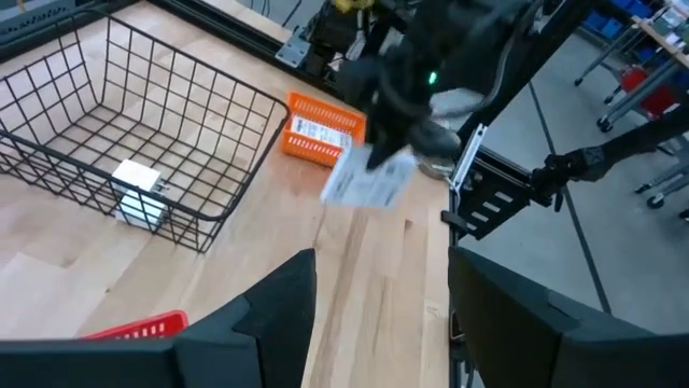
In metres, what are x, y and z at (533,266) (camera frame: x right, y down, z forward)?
(1.216, 0.451, 2.265)

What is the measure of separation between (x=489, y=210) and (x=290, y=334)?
89.0 cm

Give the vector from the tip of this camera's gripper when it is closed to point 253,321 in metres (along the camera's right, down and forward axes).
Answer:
(-0.027, 0.003, -0.047)

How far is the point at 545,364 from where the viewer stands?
0.062 meters

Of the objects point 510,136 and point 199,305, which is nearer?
point 199,305

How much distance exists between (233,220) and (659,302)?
3.363 m

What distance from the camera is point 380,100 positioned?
361mm

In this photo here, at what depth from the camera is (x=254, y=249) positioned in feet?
1.504

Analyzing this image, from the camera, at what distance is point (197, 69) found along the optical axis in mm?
626

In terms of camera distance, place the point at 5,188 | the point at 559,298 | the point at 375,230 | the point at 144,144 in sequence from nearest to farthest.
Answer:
the point at 559,298, the point at 5,188, the point at 144,144, the point at 375,230

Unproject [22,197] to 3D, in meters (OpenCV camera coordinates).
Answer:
(-0.356, 0.000, 0.378)

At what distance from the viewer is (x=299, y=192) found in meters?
0.554

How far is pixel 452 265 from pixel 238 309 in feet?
0.204

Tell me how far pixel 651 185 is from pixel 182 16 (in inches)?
189.35

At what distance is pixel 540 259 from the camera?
2.348 metres

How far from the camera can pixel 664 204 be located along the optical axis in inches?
150.95

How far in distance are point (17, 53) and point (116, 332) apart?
1.502 ft

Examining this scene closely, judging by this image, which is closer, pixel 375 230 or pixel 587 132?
pixel 375 230

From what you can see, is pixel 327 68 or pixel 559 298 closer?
pixel 559 298

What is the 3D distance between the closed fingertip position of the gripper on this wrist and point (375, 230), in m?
0.466

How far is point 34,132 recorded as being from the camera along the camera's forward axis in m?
0.430

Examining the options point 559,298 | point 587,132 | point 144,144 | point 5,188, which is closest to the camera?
point 559,298

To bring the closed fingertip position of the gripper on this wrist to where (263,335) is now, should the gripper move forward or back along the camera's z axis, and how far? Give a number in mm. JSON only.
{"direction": "back", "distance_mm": 49}

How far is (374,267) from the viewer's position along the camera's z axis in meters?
0.524

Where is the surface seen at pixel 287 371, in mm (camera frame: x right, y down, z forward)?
(-13, 38, 75)

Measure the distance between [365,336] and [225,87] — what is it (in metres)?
0.483

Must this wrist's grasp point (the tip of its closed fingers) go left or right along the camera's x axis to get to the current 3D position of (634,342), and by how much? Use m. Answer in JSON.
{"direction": "right", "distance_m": 0.027}
